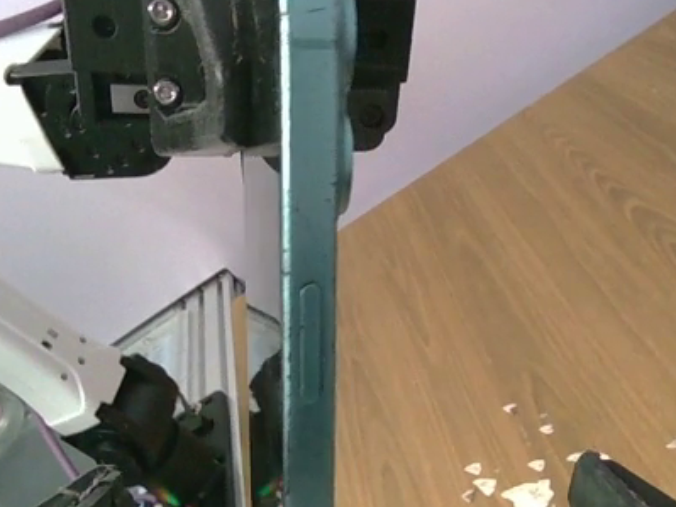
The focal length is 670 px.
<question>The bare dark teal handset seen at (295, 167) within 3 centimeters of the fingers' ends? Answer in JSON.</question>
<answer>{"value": false}</answer>
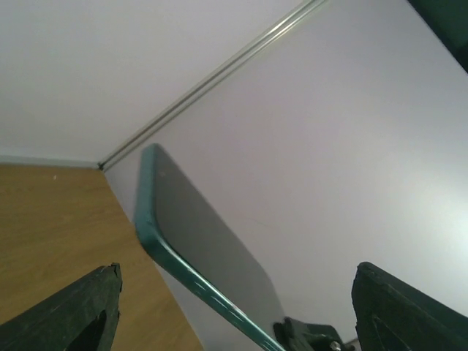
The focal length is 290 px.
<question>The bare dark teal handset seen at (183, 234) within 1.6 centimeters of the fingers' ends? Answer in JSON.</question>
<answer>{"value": false}</answer>
